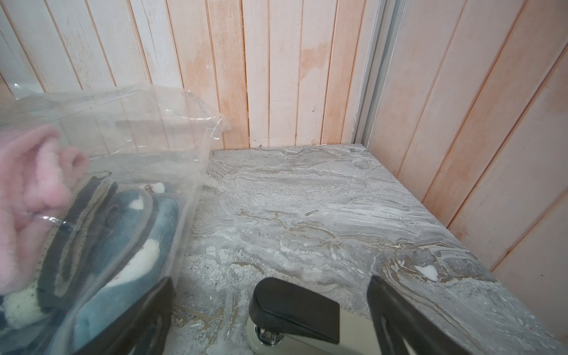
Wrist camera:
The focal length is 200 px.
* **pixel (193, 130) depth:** 468 mm
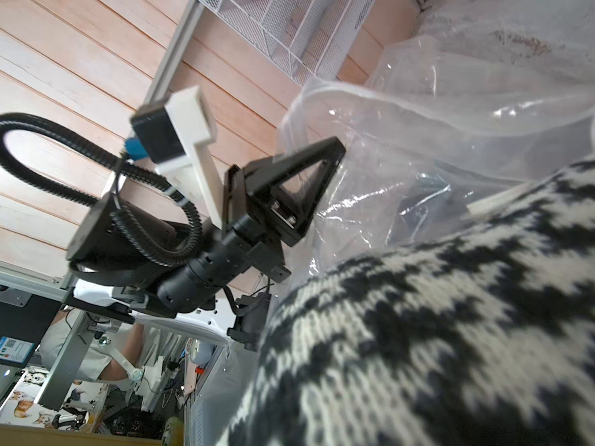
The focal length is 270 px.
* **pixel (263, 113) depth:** 657 mm
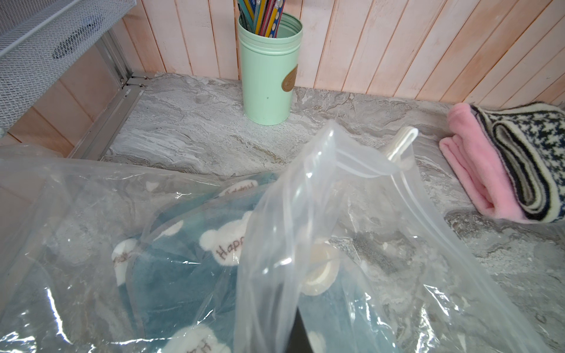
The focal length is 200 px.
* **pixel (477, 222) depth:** 332 mm
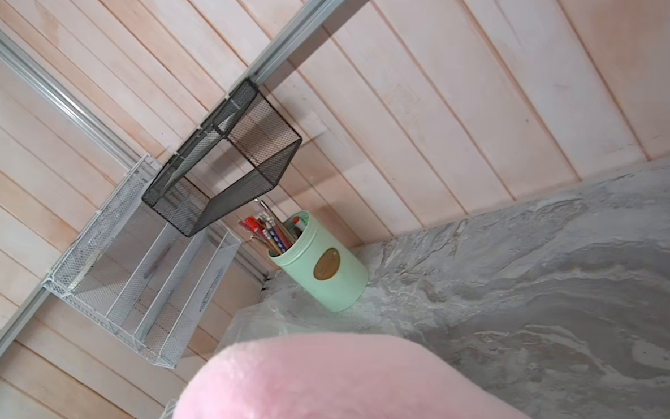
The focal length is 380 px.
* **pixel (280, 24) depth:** 569 mm
